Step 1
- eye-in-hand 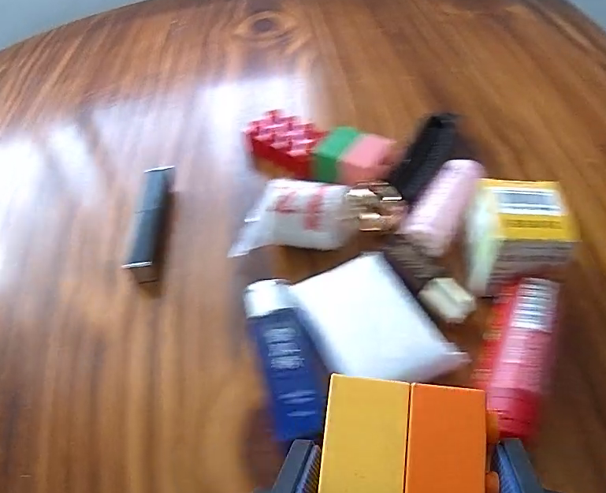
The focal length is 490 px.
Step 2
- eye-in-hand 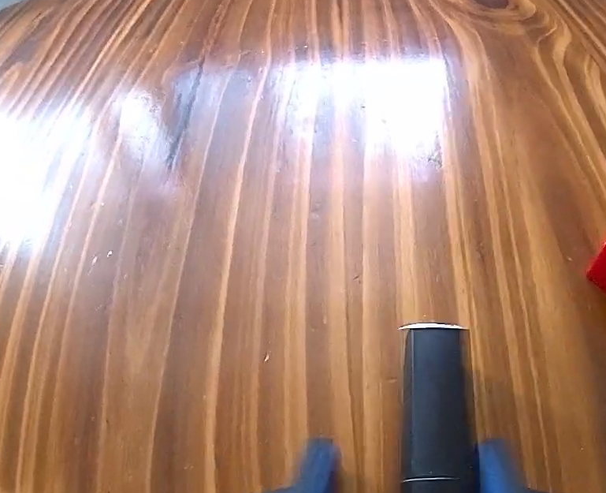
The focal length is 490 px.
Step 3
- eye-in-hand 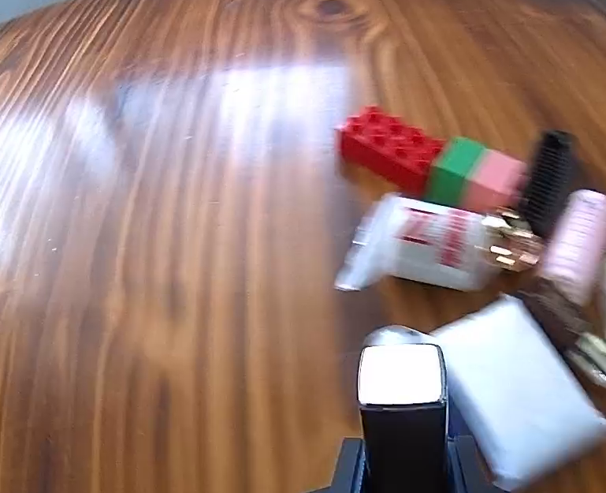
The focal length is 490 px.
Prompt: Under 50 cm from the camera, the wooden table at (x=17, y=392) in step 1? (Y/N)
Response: Y

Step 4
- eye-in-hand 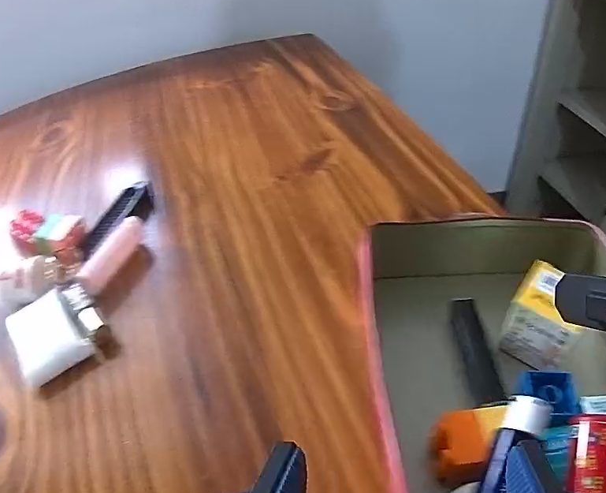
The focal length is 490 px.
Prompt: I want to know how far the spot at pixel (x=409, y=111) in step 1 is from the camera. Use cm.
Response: about 37.6 cm

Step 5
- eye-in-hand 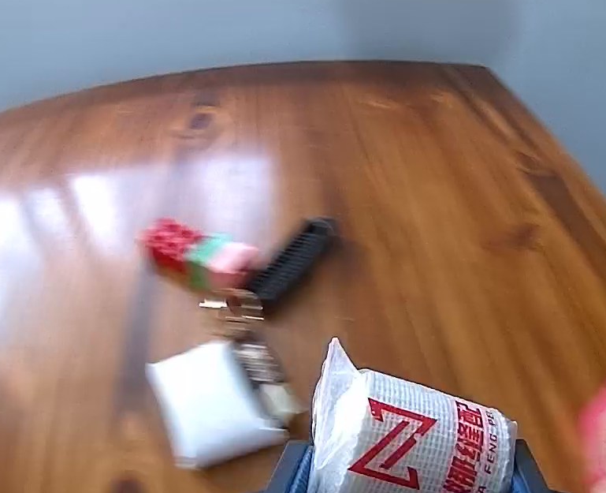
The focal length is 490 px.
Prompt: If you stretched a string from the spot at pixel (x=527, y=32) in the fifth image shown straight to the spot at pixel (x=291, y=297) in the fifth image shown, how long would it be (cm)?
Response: about 71.6 cm

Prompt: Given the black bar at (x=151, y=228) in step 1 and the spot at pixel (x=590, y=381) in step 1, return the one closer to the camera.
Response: the spot at pixel (x=590, y=381) in step 1

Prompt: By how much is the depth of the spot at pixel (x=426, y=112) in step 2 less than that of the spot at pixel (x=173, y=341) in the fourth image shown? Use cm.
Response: 12.1 cm

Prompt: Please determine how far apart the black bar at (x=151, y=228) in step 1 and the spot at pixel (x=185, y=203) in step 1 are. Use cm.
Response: about 4.1 cm

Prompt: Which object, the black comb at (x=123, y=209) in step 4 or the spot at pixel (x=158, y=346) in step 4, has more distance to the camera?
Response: the black comb at (x=123, y=209) in step 4

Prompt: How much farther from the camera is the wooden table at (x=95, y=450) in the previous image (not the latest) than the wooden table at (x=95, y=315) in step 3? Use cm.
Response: 3.7 cm

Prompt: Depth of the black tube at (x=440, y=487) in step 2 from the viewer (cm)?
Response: about 9.9 cm

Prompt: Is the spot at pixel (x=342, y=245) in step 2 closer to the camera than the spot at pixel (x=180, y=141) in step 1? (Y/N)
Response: Y

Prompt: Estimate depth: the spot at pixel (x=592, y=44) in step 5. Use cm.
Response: about 76.3 cm

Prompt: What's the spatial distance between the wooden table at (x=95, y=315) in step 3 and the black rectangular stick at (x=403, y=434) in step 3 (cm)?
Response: about 19.2 cm

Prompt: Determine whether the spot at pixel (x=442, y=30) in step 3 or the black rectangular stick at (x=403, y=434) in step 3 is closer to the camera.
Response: the black rectangular stick at (x=403, y=434) in step 3

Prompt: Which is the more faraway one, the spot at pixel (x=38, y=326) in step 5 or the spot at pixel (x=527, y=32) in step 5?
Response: the spot at pixel (x=527, y=32) in step 5

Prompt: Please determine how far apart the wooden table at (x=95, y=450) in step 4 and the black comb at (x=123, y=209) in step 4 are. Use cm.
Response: about 22.4 cm

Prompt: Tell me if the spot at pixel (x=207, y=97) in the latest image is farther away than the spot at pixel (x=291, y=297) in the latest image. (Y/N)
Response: Y

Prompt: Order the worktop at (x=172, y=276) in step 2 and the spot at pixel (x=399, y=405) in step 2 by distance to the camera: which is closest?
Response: the spot at pixel (x=399, y=405) in step 2

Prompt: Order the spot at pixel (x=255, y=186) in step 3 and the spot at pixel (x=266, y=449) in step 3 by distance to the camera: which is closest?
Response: the spot at pixel (x=266, y=449) in step 3

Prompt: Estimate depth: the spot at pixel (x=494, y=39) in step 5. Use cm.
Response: about 77.3 cm

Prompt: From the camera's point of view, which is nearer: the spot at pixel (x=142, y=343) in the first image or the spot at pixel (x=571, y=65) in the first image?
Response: the spot at pixel (x=142, y=343) in the first image

